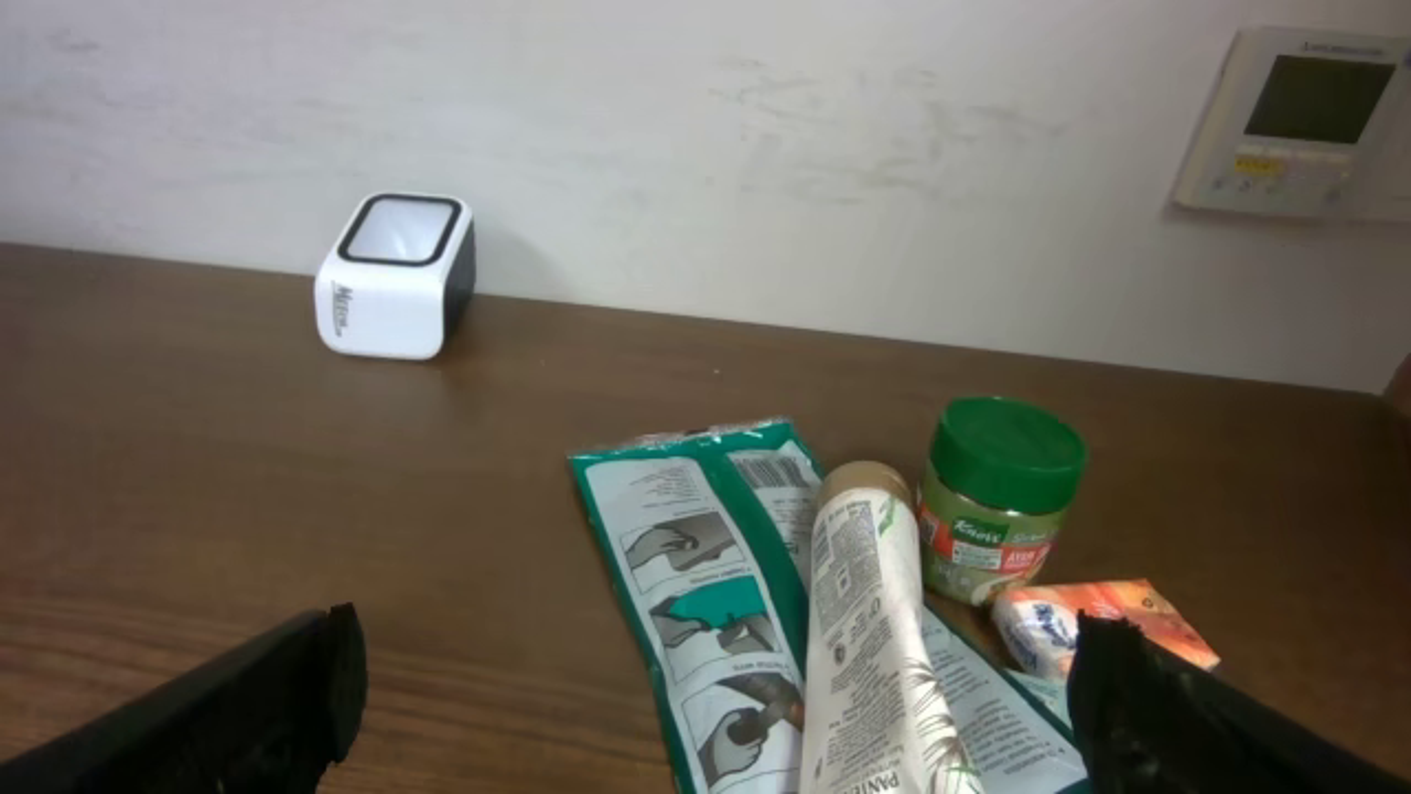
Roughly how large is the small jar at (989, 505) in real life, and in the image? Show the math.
Real size ≈ 9.9 cm
Opposite edges: (955, 599), (1026, 404)
Size in pixels = √((1026 − 955)² + (599 − 404)²) = 208 px
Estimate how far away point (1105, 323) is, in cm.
60.2
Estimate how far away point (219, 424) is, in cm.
42.7
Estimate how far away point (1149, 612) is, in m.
0.319
